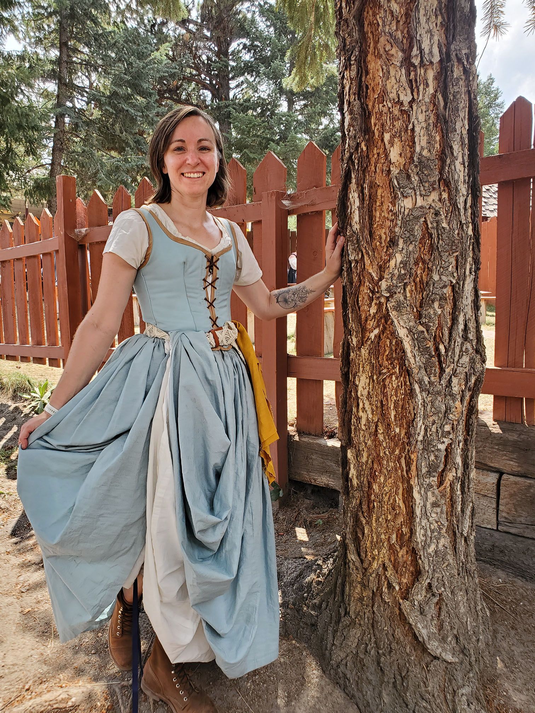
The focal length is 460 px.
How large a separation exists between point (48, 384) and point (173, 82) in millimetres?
12600

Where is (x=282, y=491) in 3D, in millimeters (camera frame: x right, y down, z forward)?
(92, 806, 2777)

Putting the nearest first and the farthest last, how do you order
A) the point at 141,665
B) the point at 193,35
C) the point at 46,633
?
1. the point at 141,665
2. the point at 46,633
3. the point at 193,35

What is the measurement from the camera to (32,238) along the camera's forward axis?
4402 mm

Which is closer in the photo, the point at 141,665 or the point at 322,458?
the point at 141,665

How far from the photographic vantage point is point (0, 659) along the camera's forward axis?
173 centimetres

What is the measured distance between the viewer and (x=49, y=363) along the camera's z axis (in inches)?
180

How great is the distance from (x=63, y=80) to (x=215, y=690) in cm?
1278

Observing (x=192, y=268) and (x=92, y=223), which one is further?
(x=92, y=223)

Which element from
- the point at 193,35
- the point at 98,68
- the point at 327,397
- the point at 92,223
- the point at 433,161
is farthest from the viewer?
the point at 193,35

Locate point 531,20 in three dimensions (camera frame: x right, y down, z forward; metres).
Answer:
(1.09, -1.39, 1.91)

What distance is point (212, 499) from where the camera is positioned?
4.74ft

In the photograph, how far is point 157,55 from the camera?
1145 centimetres

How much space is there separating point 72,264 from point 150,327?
2.75 m

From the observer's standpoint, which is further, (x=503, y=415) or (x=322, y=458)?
(x=322, y=458)

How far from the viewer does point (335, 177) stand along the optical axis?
2.48 meters

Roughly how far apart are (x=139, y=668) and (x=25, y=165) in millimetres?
12746

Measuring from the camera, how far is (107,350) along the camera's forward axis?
1.38m

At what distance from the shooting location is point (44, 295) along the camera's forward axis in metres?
4.42

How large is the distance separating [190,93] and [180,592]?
17224mm

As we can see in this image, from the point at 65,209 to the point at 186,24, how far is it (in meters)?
14.5

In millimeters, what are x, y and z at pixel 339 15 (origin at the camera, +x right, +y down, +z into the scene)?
(216, -1028, 1396)

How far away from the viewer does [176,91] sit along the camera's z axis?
1464cm
